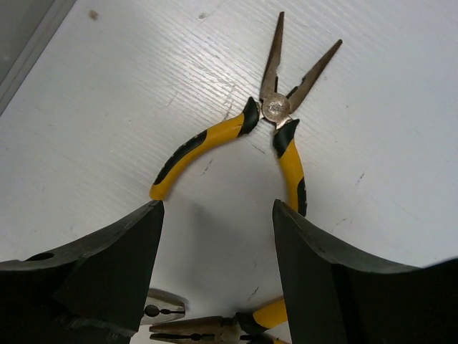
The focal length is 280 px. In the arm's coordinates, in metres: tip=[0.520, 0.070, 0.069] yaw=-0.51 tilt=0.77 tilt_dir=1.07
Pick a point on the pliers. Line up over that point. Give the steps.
Pliers: at (275, 107)
Spot straight below the gripper: (221, 190)
Gap right in the picture ≈ 0.036 m
Gap up in the picture ≈ 0.057 m
Picture right, in the arm's axes = (cos(yaw), sin(yaw)) = (cos(-0.51), sin(-0.51)) = (0.873, -0.488)
Picture up, in the arm's axes = (-sin(yaw), cos(yaw)) = (0.488, 0.873)
Move = gap right × picture right + gap up × picture up = 0.036 × (0.873, -0.488) + 0.057 × (0.488, 0.873) = (0.059, 0.032) m
Goal = tip + move = (0.520, 0.070) + (0.059, 0.032) = (0.579, 0.102) m
Length of the move = √(0.059² + 0.032²) = 0.067 m
Lined up before the move (within 0.02 m)? 0.067 ≥ 0.02, so no
